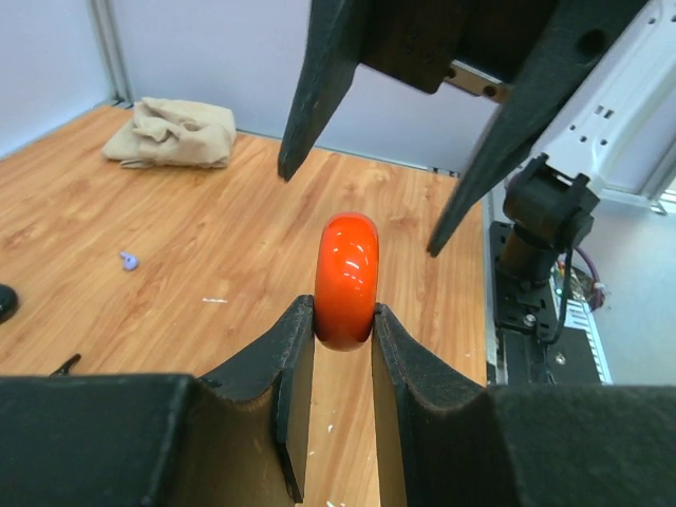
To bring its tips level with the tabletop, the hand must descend 23.2 cm.
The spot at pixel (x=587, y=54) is 31.6 cm above the tabletop.
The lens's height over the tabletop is 34.5 cm.
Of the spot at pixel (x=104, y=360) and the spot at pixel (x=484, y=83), the spot at pixel (x=484, y=83) is higher.
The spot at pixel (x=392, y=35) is 30.1 cm above the tabletop.
